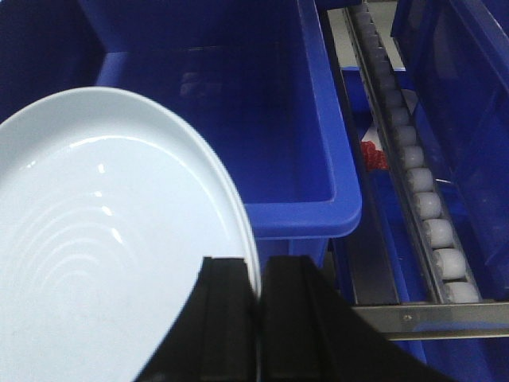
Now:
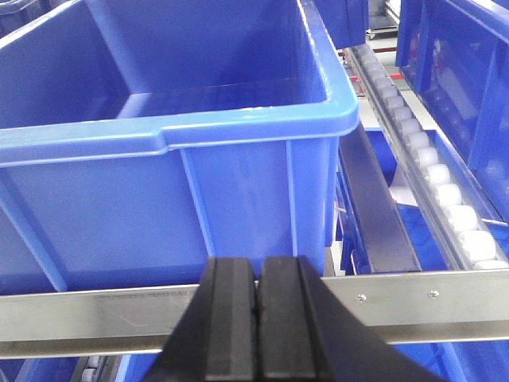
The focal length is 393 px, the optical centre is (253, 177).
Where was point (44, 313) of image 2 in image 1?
hidden
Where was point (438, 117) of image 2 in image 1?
[428, 109]
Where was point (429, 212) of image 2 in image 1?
[410, 218]
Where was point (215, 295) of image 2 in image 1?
on the gripper
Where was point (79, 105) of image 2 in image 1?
[54, 81]
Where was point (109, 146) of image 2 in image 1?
hidden
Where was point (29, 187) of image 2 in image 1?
hidden
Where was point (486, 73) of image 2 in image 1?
[484, 101]
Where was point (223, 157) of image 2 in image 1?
hidden
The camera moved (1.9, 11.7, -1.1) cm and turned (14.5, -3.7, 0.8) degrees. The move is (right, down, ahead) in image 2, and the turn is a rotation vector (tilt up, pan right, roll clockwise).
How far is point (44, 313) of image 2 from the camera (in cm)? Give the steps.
Match in image 1: hidden, so can't triangulate
Depth by eye ≈ 34.7 cm
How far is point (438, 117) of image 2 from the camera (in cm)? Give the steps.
Match in image 1: (428, 109)
Lens distortion: small
With the camera's turn undone = (428, 109) rotated by (-14.5, 3.7, -0.8) degrees = (457, 206)
Shift in y = 206 - 117 = 89 px
Pixels from centre = 206 - 177 = 29 px
Depth = (focal length · move down - pixels from centre · move ahead) / shift = (393 · 11.7 - 29 · (-1.1)) / 89 = (4598.1 - (-31.9)) / 89 = 4630 / 89 = 52.0 cm
